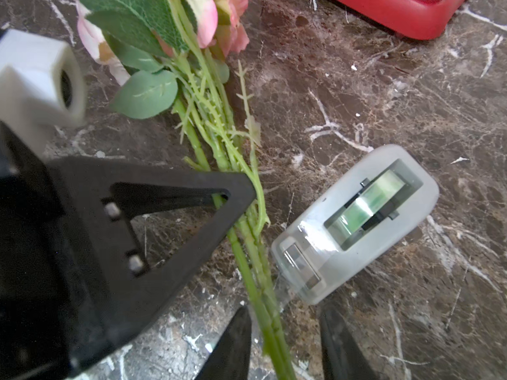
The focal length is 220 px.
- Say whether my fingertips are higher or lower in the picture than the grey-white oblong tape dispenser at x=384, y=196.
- lower
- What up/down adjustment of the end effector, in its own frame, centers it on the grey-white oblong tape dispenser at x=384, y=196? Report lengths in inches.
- up: 1.2 in
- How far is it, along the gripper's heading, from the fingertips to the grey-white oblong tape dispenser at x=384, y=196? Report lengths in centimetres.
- approx. 5.1 cm
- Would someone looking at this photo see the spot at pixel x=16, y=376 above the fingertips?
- no
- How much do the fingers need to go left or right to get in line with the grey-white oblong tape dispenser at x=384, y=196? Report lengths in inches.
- right: 2.3 in
